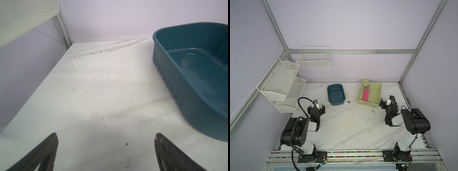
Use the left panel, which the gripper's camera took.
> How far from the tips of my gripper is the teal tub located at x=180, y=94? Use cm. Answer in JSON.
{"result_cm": 14.0}
